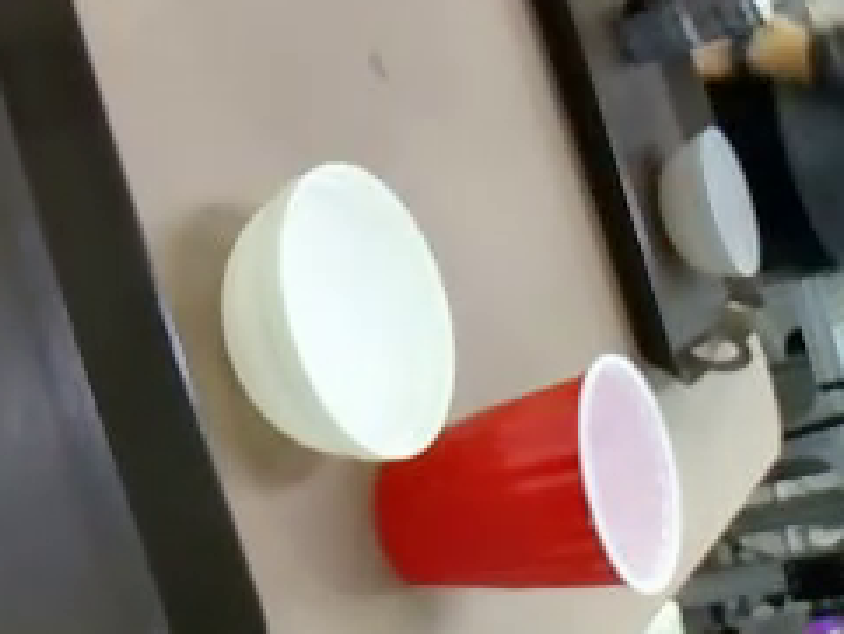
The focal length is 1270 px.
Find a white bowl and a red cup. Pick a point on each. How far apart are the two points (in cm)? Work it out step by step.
White bowl: at (334, 302), depth ≈ 46.4 cm
Red cup: at (555, 488), depth ≈ 47.7 cm
Offset across the image ≈ 10.7 cm
Depth offset = 47.7 - 46.4 = 1.3 cm
Distance = √(offset across the image² + depth offset²) = √(10.7² + 1.3²) = 10.8 cm
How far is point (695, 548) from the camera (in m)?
0.88
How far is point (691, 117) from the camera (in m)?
1.08
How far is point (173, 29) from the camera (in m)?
0.47
